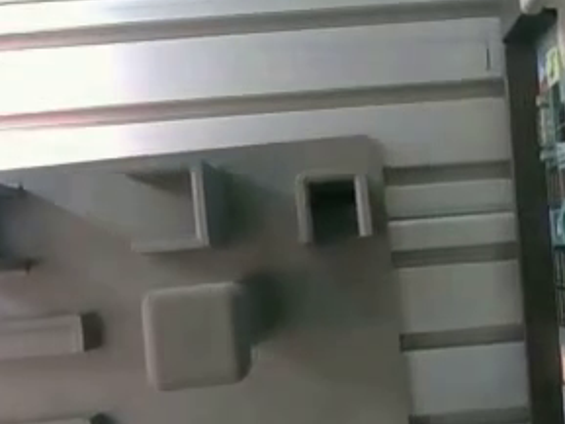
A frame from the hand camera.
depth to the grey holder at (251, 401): 36 cm.
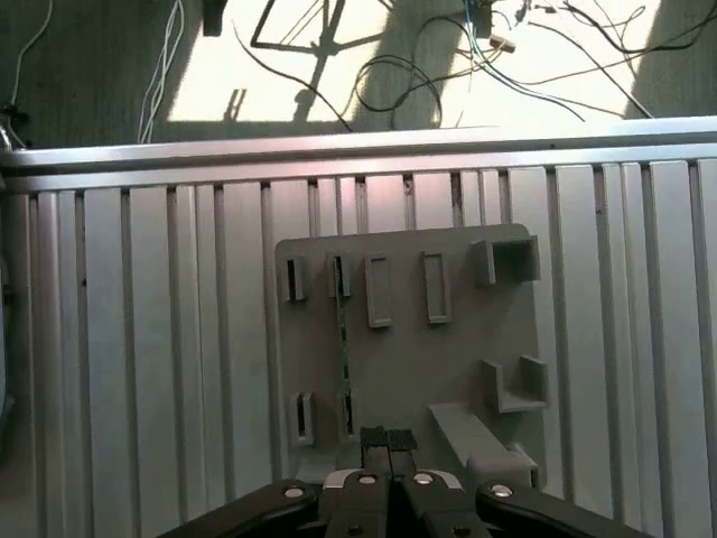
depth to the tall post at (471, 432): 28 cm.
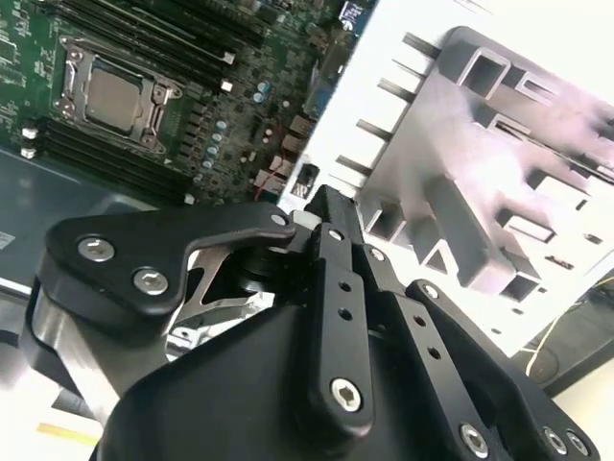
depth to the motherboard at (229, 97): 32 cm.
